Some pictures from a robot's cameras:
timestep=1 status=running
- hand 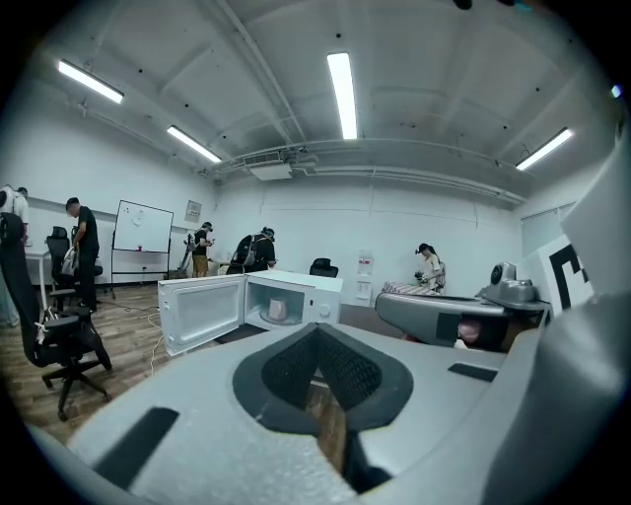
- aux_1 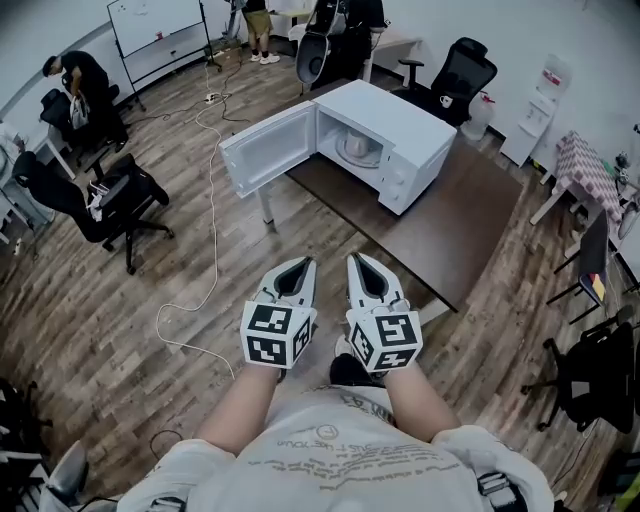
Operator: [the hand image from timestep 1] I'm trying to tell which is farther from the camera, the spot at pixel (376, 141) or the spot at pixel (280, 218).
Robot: the spot at pixel (280, 218)
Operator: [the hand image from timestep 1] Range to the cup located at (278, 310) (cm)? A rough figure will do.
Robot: 64 cm
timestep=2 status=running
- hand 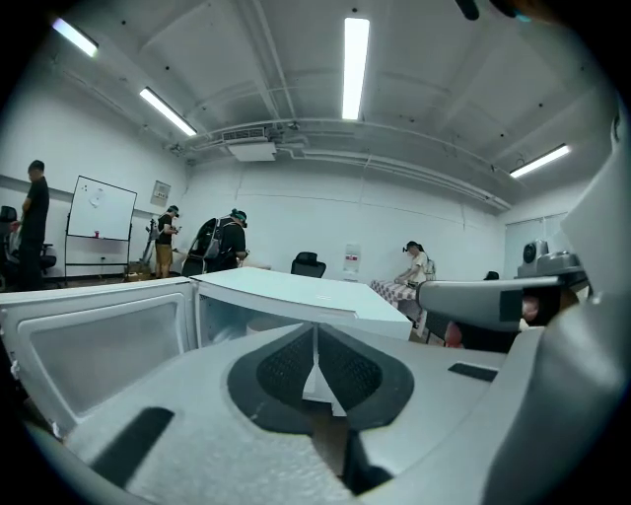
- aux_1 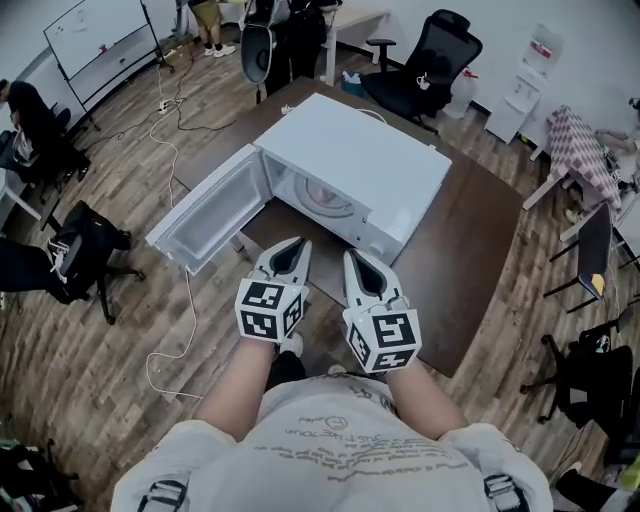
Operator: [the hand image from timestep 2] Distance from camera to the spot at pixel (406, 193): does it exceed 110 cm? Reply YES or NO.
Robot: YES
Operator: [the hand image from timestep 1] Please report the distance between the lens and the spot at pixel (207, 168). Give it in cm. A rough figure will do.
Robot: 310 cm
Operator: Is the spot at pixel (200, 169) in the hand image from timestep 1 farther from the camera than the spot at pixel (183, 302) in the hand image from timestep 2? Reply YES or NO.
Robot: YES
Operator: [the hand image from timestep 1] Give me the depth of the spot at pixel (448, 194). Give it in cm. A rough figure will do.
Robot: 250 cm
